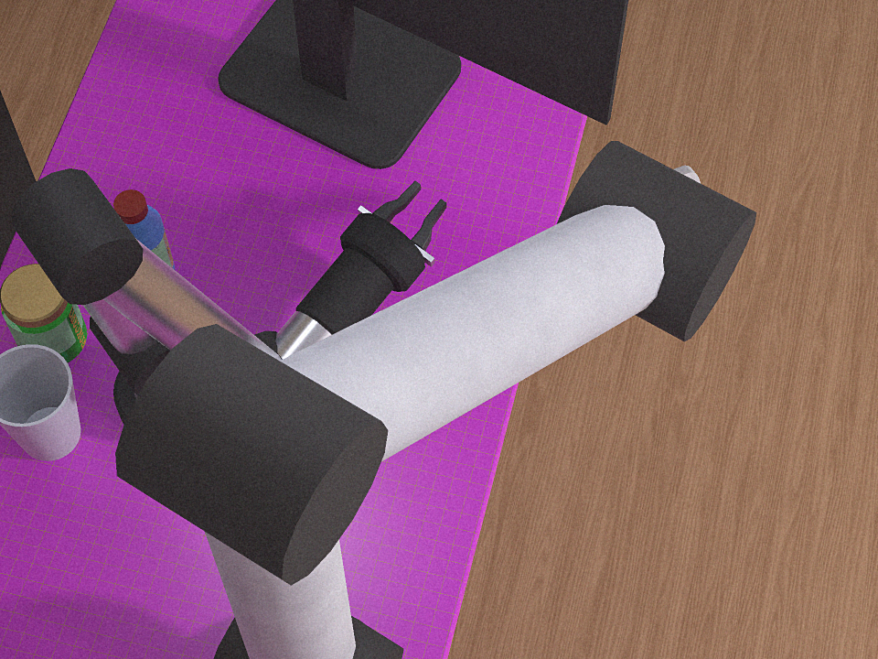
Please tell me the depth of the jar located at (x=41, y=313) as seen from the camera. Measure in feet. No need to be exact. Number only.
5
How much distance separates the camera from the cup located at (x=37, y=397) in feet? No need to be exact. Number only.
5
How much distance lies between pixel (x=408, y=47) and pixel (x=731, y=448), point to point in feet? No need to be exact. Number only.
3
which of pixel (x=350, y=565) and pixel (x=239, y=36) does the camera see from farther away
pixel (x=239, y=36)
